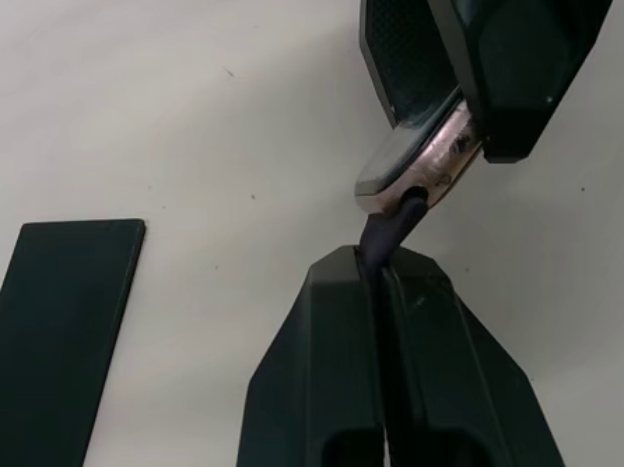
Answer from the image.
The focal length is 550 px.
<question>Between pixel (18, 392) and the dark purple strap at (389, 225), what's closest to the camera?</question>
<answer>Checking pixel (18, 392) against the dark purple strap at (389, 225), the one with less depth is the dark purple strap at (389, 225).</answer>
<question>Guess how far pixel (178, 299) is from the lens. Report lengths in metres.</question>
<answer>From the lens, pixel (178, 299) is about 0.188 metres away.</answer>
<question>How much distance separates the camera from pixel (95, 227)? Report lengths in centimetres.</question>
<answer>The estimated depth of pixel (95, 227) from the camera is 21.6 centimetres.</answer>
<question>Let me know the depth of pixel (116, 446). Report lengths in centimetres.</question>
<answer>Measured from the camera, pixel (116, 446) is 17.5 centimetres away.</answer>
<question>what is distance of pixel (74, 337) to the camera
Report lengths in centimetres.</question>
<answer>Pixel (74, 337) appears at a camera distance of 19.8 centimetres.</answer>
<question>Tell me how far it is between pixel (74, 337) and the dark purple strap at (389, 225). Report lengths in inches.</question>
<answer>In the real scene, pixel (74, 337) and the dark purple strap at (389, 225) are separated by 6.0 inches, point to point.</answer>
